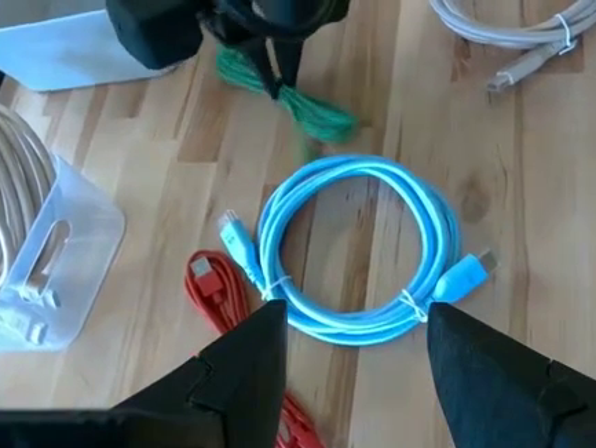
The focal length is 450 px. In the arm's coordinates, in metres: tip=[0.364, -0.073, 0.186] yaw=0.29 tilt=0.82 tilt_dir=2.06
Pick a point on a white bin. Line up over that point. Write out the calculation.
White bin: pixel (47, 40)
Where the gripper would land: (398, 409)
Offset right in the picture ~ -0.258 m
Offset up in the picture ~ 0.287 m
Picture right, in the arm's axes = (cos(yaw), sin(yaw)) = (cos(0.29), sin(0.29)) = (0.958, 0.286)
Picture up, in the arm's axes = (-sin(yaw), cos(yaw)) = (-0.286, 0.958)
Move = offset right * picture right + offset up * picture up = -0.258 * (0.958, 0.286) + 0.287 * (-0.286, 0.958) = (-0.329, 0.201) m
Goal = tip + move = (0.364, -0.073) + (-0.329, 0.201) = (0.035, 0.128) m
Length of the move = sqrt((-0.329)**2 + 0.201**2) = 0.386 m
Lined up to begin with (within 0.02 m)? 0.386 >= 0.02, so no
